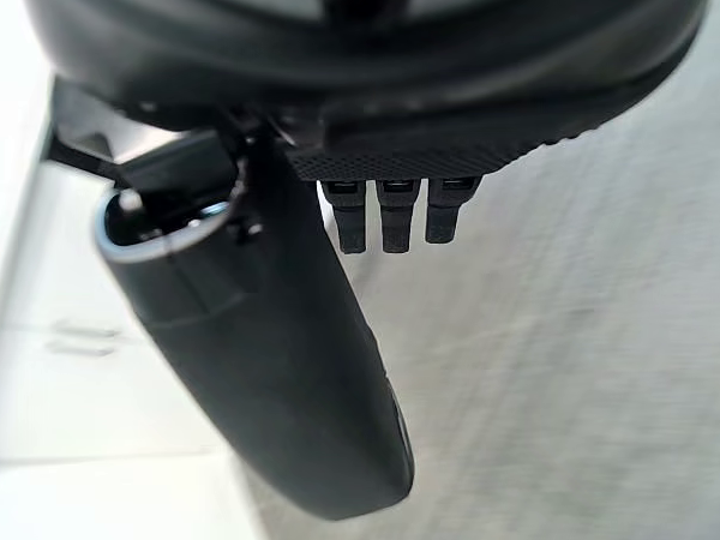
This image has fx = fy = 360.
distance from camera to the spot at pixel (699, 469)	44.5 cm
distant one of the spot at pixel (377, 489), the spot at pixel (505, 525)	the spot at pixel (505, 525)
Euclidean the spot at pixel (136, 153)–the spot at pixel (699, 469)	67.3 cm
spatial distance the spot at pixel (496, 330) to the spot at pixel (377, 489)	69.2 cm
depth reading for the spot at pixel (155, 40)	4.4 cm
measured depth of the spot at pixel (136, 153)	5.1 cm
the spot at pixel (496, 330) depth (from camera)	71.1 cm
